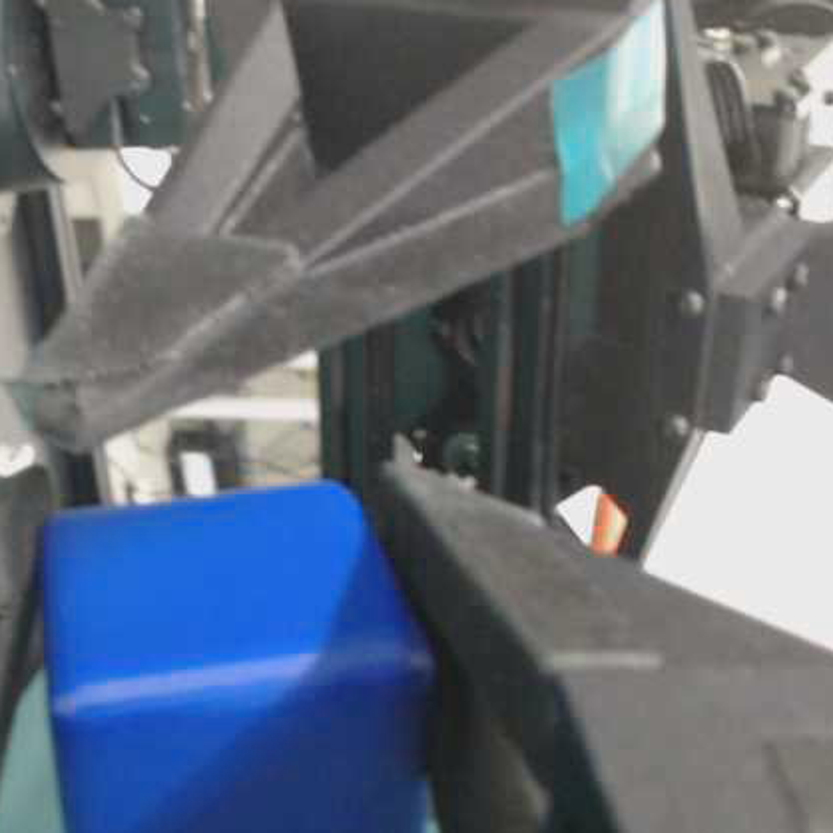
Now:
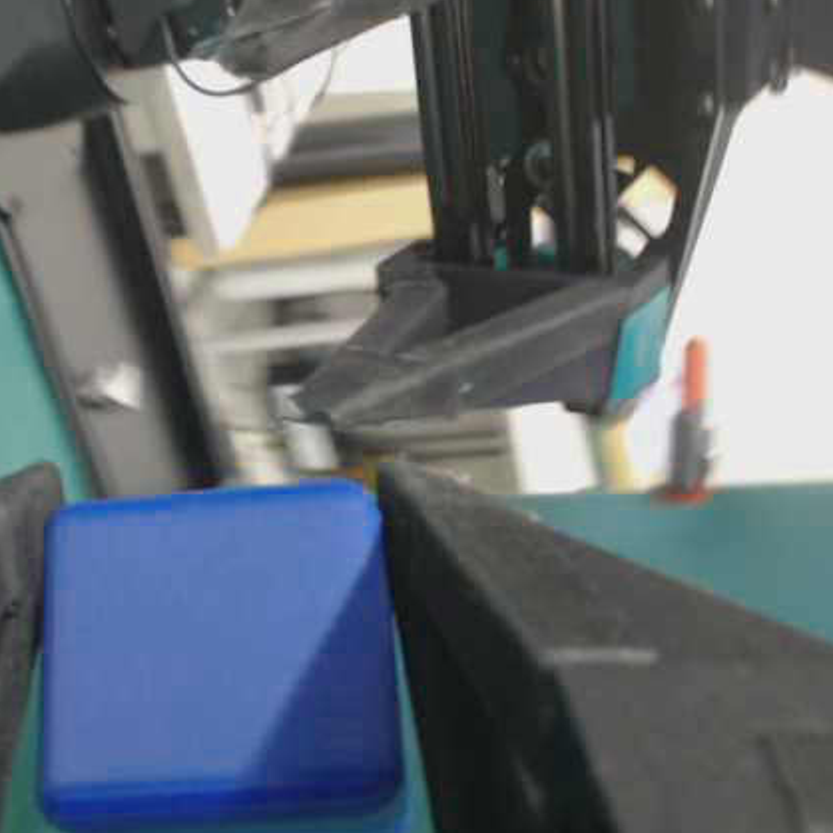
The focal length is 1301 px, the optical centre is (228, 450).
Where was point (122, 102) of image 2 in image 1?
[60, 181]
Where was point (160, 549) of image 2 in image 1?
moved
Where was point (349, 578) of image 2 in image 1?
moved
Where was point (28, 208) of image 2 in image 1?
out of view
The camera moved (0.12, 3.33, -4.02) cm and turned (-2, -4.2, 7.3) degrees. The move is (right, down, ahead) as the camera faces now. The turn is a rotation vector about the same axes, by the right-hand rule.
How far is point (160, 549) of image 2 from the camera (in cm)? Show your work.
Match in image 1: it moved, so can't triangulate
Depth by eye ≈ 14.2 cm
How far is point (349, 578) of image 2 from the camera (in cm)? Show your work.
Match in image 1: it moved, so can't triangulate
Depth by eye ≈ 13.8 cm
